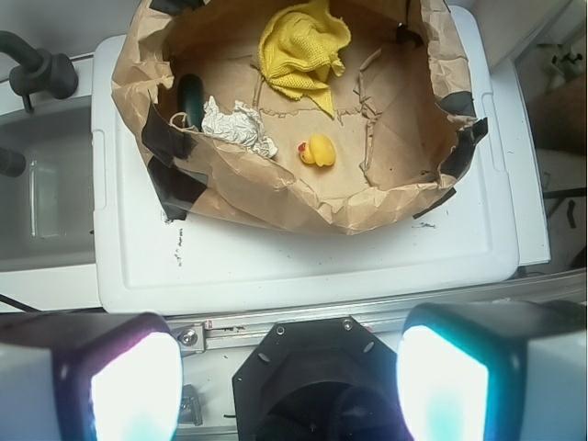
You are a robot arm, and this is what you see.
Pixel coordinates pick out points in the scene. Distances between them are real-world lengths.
### How far is the spot at pixel (213, 277) away from the spot at pixel (255, 67)? Tell me briefly.
They're about 20.8 cm apart.

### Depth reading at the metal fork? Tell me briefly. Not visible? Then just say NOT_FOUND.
NOT_FOUND

### the depth at the duck? Tell me briefly. Not visible? Then just say NOT_FOUND.
I'd estimate 27.1 cm.

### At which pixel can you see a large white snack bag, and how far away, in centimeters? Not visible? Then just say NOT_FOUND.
NOT_FOUND

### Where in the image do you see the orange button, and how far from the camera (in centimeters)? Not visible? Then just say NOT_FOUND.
NOT_FOUND

### Distance, the spot at pixel (449, 65) to the spot at pixel (273, 265)? Tell me briefly.
Just about 20.6 cm.

